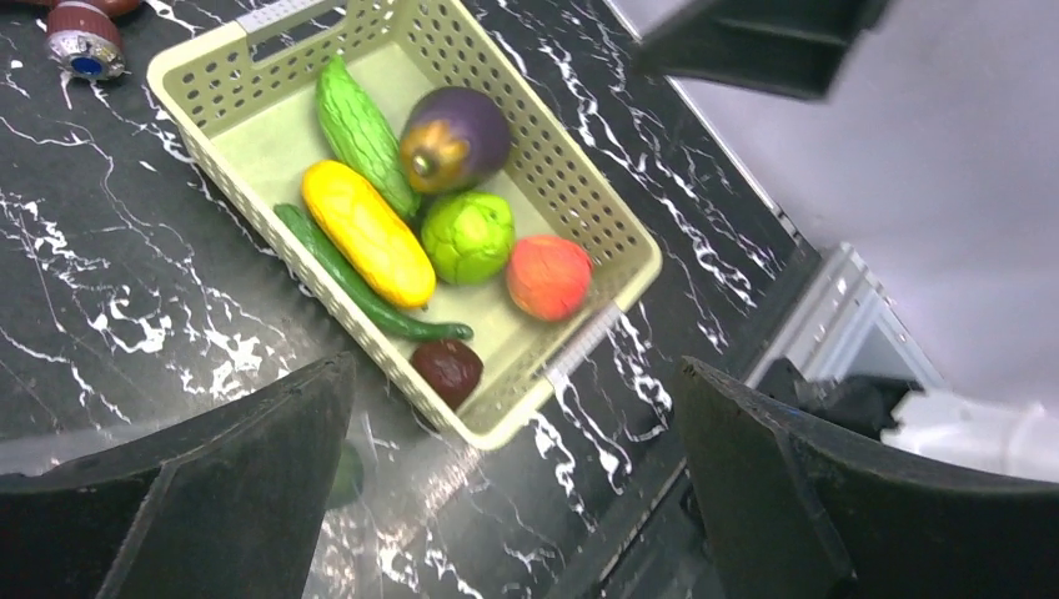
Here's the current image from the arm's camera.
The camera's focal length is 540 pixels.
The bumpy green cucumber at pixel <360, 131> is the target; the vertical direction the green round fruit at pixel <468, 235> needs to travel in the image is up.
Taking the red-orange tomato at pixel <547, 277> as reference, the bumpy green cucumber at pixel <360, 131> appears on the left side in the photo.
Sliding the red-orange tomato at pixel <547, 277> over to the purple eggplant at pixel <451, 134> would move it in the image in this vertical direction: up.
